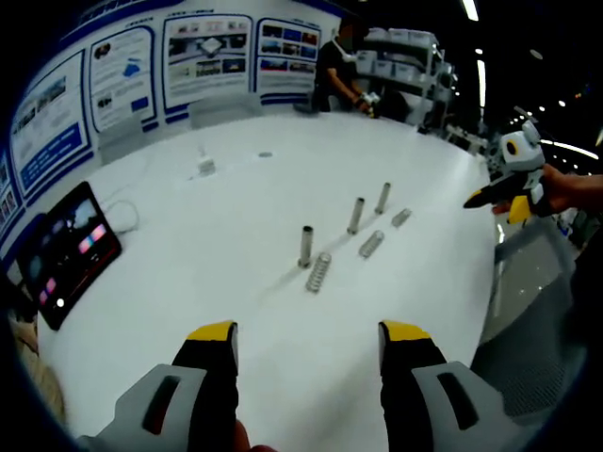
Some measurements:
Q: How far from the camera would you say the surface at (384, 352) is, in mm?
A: I'd say 77 mm.
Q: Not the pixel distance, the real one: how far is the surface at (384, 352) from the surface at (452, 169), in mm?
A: It comes to 862 mm.
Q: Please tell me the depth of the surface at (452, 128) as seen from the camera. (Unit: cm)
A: The surface at (452, 128) sits about 368.9 cm away.
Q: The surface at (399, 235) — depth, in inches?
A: Close to 11.8 in.
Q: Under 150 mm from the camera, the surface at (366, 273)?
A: No
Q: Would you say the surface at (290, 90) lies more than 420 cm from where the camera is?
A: No
